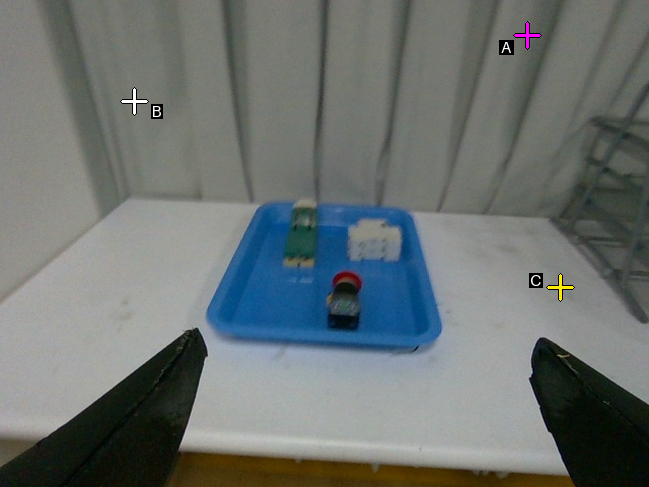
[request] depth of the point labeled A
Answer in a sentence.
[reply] It's about 57.6 centimetres away.
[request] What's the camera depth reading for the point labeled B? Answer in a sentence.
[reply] The point labeled B sits about 65.1 centimetres away.
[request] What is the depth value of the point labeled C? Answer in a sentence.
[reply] The depth is 56.8 centimetres.
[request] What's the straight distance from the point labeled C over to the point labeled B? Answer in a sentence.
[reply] It comes to 71.0 centimetres.
